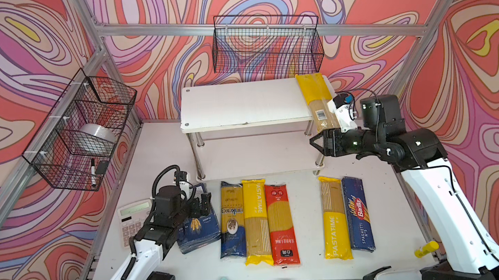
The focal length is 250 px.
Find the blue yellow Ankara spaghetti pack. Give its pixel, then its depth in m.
(232, 232), 0.860 m
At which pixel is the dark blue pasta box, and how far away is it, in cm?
(200, 230), 82.0 cm
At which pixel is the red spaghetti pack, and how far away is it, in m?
(285, 252), 0.817 m
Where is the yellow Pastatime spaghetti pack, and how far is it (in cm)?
(257, 242), 83.6 cm
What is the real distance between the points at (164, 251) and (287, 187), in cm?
54.2
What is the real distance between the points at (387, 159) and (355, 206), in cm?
49.7
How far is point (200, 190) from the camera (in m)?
0.91
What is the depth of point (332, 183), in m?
0.98
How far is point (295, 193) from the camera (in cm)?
98.0
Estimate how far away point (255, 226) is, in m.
0.87
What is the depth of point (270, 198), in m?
0.95
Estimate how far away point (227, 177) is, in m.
0.95
